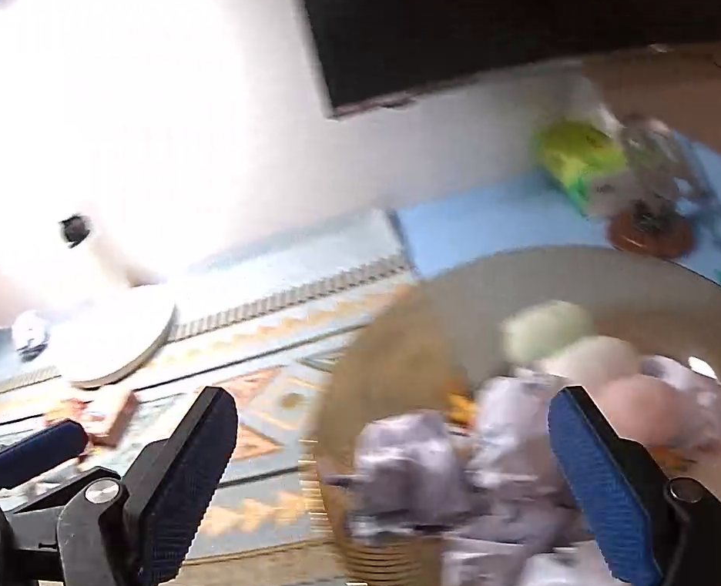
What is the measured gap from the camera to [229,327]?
1.534 feet

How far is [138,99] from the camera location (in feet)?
1.477

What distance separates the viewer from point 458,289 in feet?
1.051

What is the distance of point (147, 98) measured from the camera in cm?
45.1

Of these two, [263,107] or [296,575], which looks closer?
[296,575]

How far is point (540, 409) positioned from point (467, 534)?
6.4 cm

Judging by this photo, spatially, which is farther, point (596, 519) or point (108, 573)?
point (596, 519)

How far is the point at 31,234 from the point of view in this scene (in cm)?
51.5

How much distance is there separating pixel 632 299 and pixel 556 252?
6.4 centimetres

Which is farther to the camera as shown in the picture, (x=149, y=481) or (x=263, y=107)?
(x=263, y=107)

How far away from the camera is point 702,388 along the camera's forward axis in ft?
0.621

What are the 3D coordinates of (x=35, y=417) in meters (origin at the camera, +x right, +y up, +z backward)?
(-0.368, -0.146, -0.428)

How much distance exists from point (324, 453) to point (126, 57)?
449 millimetres

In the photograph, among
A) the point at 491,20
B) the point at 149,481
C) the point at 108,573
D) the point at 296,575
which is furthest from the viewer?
the point at 491,20

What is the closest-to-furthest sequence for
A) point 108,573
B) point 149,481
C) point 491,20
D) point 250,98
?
point 108,573, point 149,481, point 491,20, point 250,98

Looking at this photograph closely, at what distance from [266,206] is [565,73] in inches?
15.55

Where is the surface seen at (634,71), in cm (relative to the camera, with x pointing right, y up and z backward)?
(33.7, 27.1, -46.6)

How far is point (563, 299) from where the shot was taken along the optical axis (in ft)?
1.008

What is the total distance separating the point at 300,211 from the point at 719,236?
46.0cm

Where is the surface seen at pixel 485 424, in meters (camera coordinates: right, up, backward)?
(0.056, -0.060, -0.203)

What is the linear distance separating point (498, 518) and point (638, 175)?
1.076 feet

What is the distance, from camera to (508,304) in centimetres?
32.0

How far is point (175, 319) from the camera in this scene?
1.660ft
